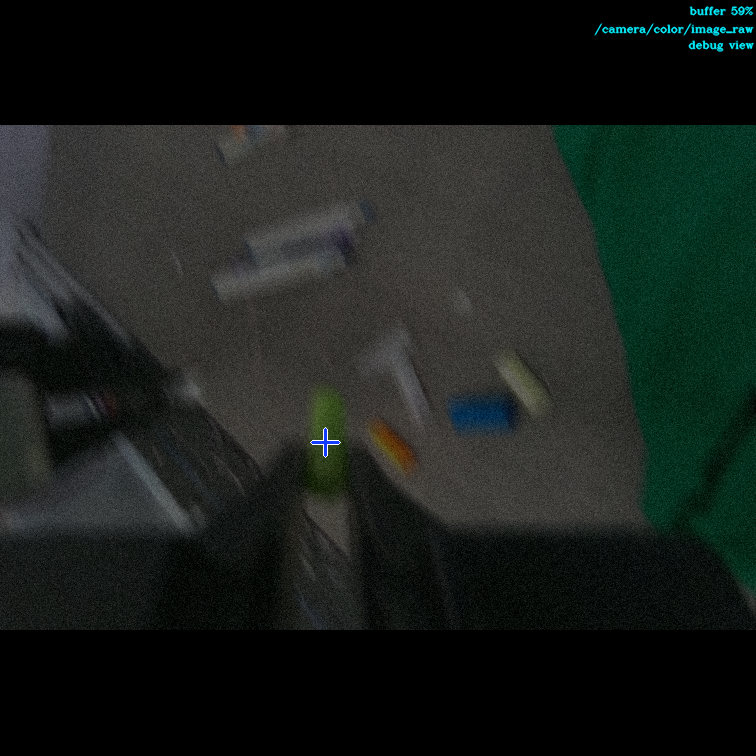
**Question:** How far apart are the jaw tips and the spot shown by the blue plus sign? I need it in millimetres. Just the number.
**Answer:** 9

